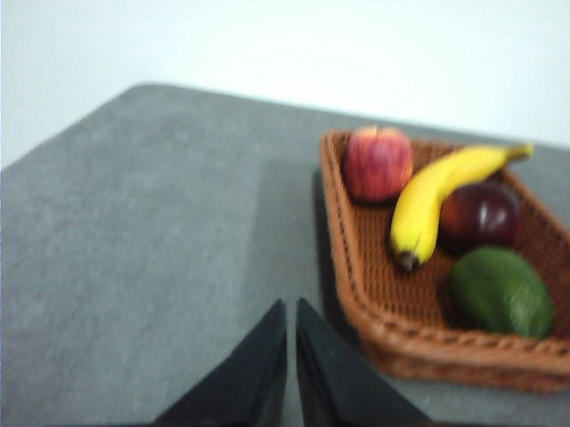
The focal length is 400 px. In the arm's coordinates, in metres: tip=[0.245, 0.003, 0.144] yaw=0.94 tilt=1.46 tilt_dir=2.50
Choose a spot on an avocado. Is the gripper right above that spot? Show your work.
Avocado: pixel (500, 291)
Spot straight below the gripper: below the image
Gap right in the image ~ 0.138 m
Gap up in the image ~ 0.107 m
Image right, in the arm's axes = (cos(yaw), sin(yaw)) = (cos(0.94), sin(0.94)) = (0.590, 0.808)
Image up, in the arm's axes = (-sin(yaw), cos(yaw)) = (-0.808, 0.590)
Move = gap right * image right + gap up * image up = 0.138 * (0.590, 0.808) + 0.107 * (-0.808, 0.590) = (-0.005, 0.175) m
Goal = tip + move = (0.245, 0.003) + (-0.005, 0.175) = (0.240, 0.178) m
Distance to move = sqrt((-0.005)**2 + 0.175**2) = 0.175 m
Lined up (within 0.02 m)? 0.175 >= 0.02, so no
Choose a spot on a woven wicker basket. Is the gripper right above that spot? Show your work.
Woven wicker basket: pixel (356, 258)
Spot straight below the gripper: below the image
Gap right in the image ~ 0.048 m
Gap up in the image ~ 0.121 m
Image right, in the arm's axes = (cos(yaw), sin(yaw)) = (cos(0.94), sin(0.94)) = (0.590, 0.808)
Image up, in the arm's axes = (-sin(yaw), cos(yaw)) = (-0.808, 0.590)
Move = gap right * image right + gap up * image up = 0.048 * (0.590, 0.808) + 0.121 * (-0.808, 0.590) = (-0.069, 0.110) m
Goal = tip + move = (0.245, 0.003) + (-0.069, 0.110) = (0.176, 0.113) m
Distance to move = sqrt((-0.069)**2 + 0.110**2) = 0.130 m
Lined up (within 0.02 m)? 0.130 >= 0.02, so no
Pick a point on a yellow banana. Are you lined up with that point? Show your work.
Yellow banana: pixel (434, 199)
Spot straight below the gripper: below the image
Gap right in the image ~ 0.135 m
Gap up in the image ~ 0.231 m
Image right, in the arm's axes = (cos(yaw), sin(yaw)) = (cos(0.94), sin(0.94)) = (0.590, 0.808)
Image up, in the arm's axes = (-sin(yaw), cos(yaw)) = (-0.808, 0.590)
Move = gap right * image right + gap up * image up = 0.135 * (0.590, 0.808) + 0.231 * (-0.808, 0.590) = (-0.107, 0.245) m
Goal = tip + move = (0.245, 0.003) + (-0.107, 0.245) = (0.138, 0.248) m
Distance to move = sqrt((-0.107)**2 + 0.245**2) = 0.267 m
Lined up (within 0.02 m)? 0.267 >= 0.02, so no
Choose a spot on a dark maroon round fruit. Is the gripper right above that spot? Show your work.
Dark maroon round fruit: pixel (480, 214)
Spot straight below the gripper: below the image
Gap right in the image ~ 0.161 m
Gap up in the image ~ 0.199 m
Image right, in the arm's axes = (cos(yaw), sin(yaw)) = (cos(0.94), sin(0.94)) = (0.590, 0.808)
Image up, in the arm's axes = (-sin(yaw), cos(yaw)) = (-0.808, 0.590)
Move = gap right * image right + gap up * image up = 0.161 * (0.590, 0.808) + 0.199 * (-0.808, 0.590) = (-0.066, 0.247) m
Goal = tip + move = (0.245, 0.003) + (-0.066, 0.247) = (0.179, 0.250) m
Distance to move = sqrt((-0.066)**2 + 0.247**2) = 0.256 m
Lined up (within 0.02 m)? 0.256 >= 0.02, so no
